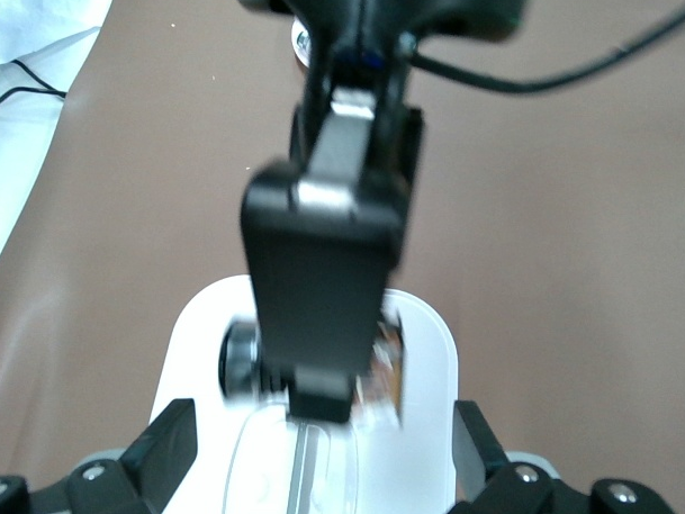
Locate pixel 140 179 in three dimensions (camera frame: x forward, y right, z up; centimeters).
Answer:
(59.4, -27.4, 10.5)

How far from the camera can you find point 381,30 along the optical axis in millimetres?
134

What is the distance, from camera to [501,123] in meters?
0.590

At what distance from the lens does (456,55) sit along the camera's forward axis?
0.633 metres

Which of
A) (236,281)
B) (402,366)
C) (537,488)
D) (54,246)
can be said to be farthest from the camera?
(54,246)

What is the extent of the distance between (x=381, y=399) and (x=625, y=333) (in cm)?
40.0

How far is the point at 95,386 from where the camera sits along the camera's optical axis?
0.502 meters

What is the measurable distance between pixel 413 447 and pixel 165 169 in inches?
18.84

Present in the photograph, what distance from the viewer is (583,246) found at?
20.60 inches

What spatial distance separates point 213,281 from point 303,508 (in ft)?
0.987

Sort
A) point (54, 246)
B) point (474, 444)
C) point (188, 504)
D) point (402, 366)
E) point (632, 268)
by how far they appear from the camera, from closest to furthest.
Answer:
point (474, 444) → point (402, 366) → point (188, 504) → point (632, 268) → point (54, 246)

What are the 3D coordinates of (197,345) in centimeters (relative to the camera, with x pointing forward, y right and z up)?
(35.8, -11.9, -7.3)

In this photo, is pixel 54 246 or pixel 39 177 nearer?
pixel 54 246

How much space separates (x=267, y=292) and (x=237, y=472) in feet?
0.802

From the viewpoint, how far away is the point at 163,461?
12.6 centimetres

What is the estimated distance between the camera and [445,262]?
1.730ft

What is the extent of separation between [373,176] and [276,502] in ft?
0.940

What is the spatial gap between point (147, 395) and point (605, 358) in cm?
51.8

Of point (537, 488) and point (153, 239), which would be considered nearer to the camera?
point (537, 488)

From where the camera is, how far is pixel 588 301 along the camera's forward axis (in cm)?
50.0

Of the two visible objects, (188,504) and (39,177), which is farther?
(39,177)

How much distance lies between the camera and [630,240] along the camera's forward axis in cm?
52.2

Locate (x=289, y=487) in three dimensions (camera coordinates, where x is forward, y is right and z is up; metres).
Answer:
(0.318, -0.039, -0.169)
